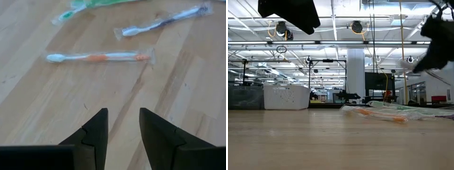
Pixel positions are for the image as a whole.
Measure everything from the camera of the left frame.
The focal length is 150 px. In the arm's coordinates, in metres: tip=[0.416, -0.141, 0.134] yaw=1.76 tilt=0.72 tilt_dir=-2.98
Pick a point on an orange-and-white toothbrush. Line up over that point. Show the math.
Orange-and-white toothbrush: pixel (97, 58)
Where the gripper would land: (112, 131)
Error right in the picture ≈ -0.028 m
Error up in the picture ≈ 0.132 m
Picture right, in the arm's axes = (cos(yaw), sin(yaw)) = (cos(1.76), sin(1.76)) = (-0.188, 0.982)
Picture up, in the arm's axes = (-sin(yaw), cos(yaw)) = (-0.982, -0.188)
Move = error right × picture right + error up × picture up = -0.028 × (-0.188, 0.982) + 0.132 × (-0.982, -0.188) = (-0.124, -0.052) m
Goal = tip + move = (0.416, -0.141) + (-0.124, -0.052) = (0.292, -0.193) m
Distance to move = √((-0.124)² + (-0.052)²) = 0.134 m
Already lined up (within 0.02 m)? 0.134 ≥ 0.02, so no
